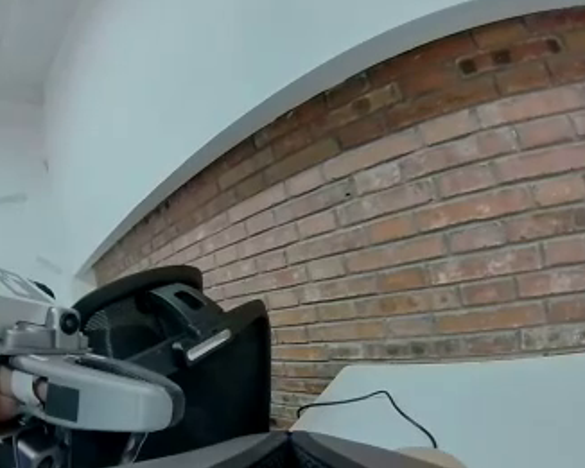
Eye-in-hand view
Assess if pixel column 465, row 146 is at a larger distance from the camera than pixel column 61, row 393. Answer yes or no.
yes
Am I right that pixel column 153, row 366 is closer to the camera than pixel column 212, row 140, or not? Answer yes or no.
yes
Say the depth of pixel column 51, row 189. (Unit: mm) Use a full sentence.
From the lens, pixel column 51, row 189 is about 1846 millimeters away.
Guess how far pixel column 347, row 171 is from the lens. (Unit: mm) Use a full sentence.
The estimated depth of pixel column 347, row 171 from the camera is 667 millimeters.
